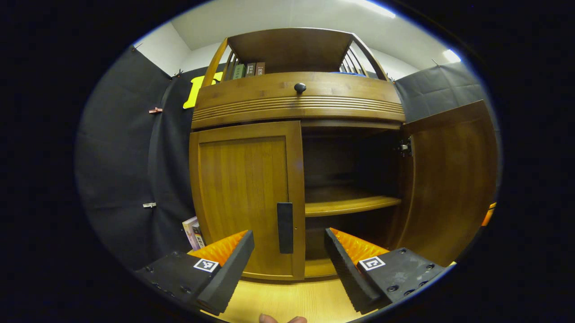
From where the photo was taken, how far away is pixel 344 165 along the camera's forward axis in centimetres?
67.1

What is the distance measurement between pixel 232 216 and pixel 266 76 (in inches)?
16.32

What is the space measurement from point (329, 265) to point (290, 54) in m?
1.12

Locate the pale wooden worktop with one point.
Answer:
(287, 300)

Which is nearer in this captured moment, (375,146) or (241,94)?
(241,94)

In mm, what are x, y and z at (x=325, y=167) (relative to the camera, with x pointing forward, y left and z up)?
(671, -182, -20)

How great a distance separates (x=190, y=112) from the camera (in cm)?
72.8

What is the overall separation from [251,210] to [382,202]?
1.056 ft

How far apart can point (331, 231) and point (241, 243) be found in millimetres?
93

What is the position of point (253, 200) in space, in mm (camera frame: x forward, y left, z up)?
(311, 78, -95)

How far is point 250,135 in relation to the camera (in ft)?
1.00

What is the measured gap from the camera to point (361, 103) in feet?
0.94

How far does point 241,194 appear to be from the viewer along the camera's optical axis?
311 mm

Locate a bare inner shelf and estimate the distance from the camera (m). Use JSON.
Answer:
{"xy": [346, 204], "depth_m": 0.328}

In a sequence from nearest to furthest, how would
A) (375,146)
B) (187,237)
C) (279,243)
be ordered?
(279,243), (375,146), (187,237)

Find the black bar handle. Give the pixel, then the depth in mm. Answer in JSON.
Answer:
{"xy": [284, 227], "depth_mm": 273}

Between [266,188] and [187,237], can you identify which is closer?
[266,188]

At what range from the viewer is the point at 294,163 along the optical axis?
303mm

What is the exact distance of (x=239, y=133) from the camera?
1.002ft

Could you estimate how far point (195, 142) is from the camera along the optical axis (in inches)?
12.10
